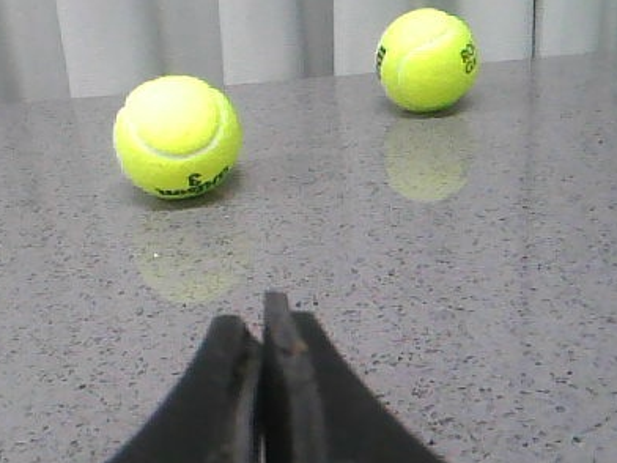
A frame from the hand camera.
<question>Give me the depth of the point at <30, 109>. Report lengths in centimetres. Digits only.</question>
<answer>66.4</answer>
<question>how much behind the point at <241, 410> is the point at <84, 225>
Report lengths in centimetres. Digits only.</question>
<answer>32.0</answer>
<question>What's the z-distance of the point at <145, 449> from the camera? Report lengths in centimetres. Digits only.</question>
<answer>8.0</answer>
